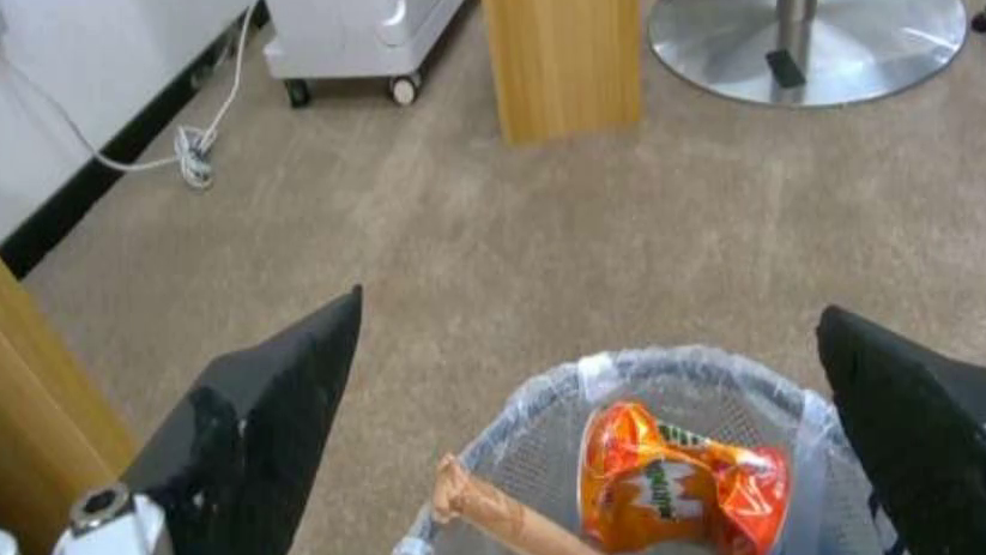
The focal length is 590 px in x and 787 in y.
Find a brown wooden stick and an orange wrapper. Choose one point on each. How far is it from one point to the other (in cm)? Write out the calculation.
Brown wooden stick: pixel (469, 498), depth ≈ 27.0 cm
Orange wrapper: pixel (660, 482), depth ≈ 27.2 cm
Gap across the image ≈ 8.9 cm
Depth gap = 27.2 - 27.0 = 0.2 cm
Straight-line distance = sqrt(gap across the image^2 + depth gap^2) = sqrt(8.9^2 + 0.2^2) = 8.9 cm
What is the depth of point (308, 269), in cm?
88.6
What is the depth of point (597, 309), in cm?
73.4
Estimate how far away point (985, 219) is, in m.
0.71
